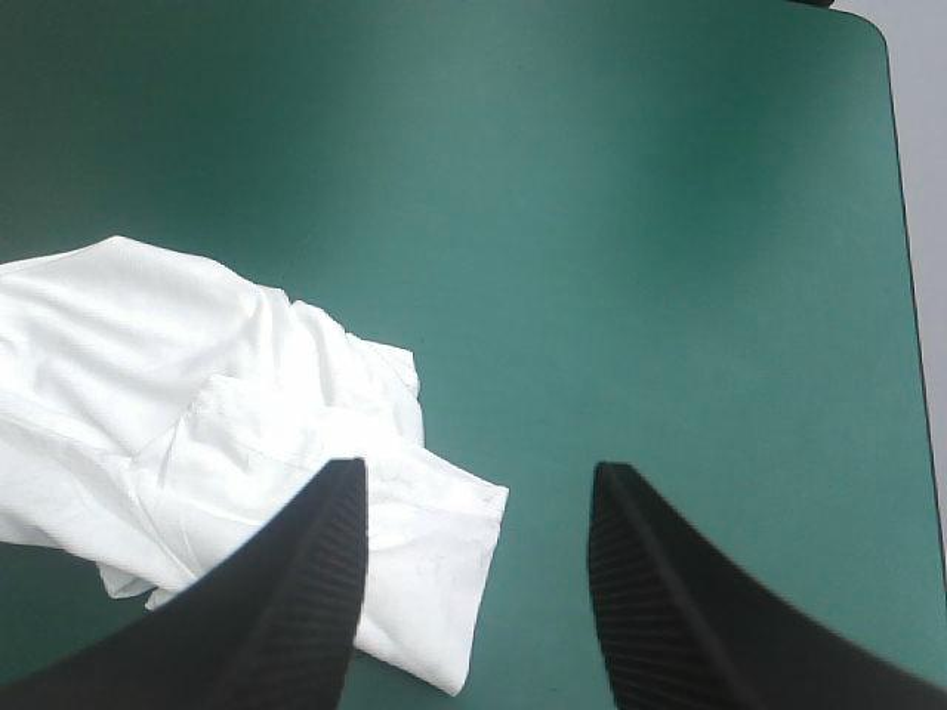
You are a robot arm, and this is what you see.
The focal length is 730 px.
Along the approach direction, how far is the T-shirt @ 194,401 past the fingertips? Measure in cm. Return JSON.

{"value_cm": 27.3}

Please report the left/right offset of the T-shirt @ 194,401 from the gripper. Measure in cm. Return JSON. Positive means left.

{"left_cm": 16.1}

